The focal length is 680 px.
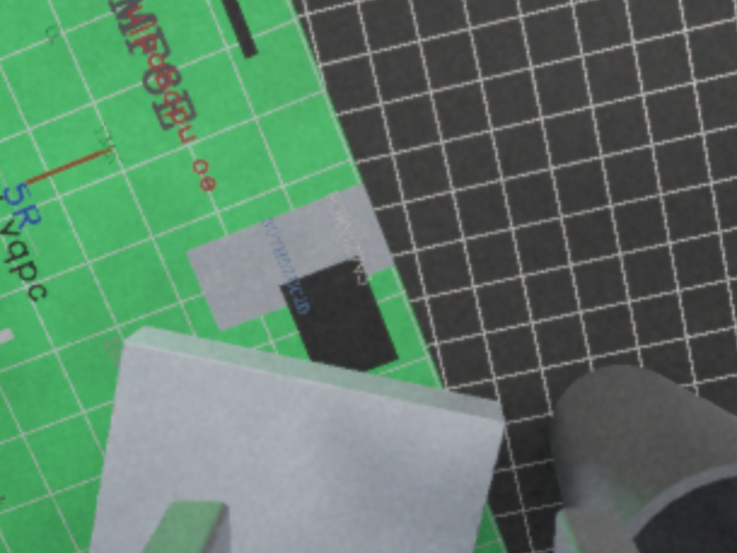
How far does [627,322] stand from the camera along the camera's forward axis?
9.40 inches

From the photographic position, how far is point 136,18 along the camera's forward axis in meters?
0.226

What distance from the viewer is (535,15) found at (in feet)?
0.723

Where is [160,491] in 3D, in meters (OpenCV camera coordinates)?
(-0.070, 0.072, 0.237)

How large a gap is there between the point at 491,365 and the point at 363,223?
6.8 cm

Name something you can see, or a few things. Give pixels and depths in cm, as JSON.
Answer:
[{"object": "box", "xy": [308, 513], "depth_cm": 23.6}]

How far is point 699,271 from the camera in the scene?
234 mm

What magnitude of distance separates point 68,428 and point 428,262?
145 mm

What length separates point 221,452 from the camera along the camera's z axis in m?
0.233

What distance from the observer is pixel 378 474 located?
232mm

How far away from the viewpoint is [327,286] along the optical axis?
241mm

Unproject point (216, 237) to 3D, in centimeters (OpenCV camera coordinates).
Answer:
(-5.3, -1.4, 23.9)

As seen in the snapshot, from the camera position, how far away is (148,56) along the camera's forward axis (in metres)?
0.228
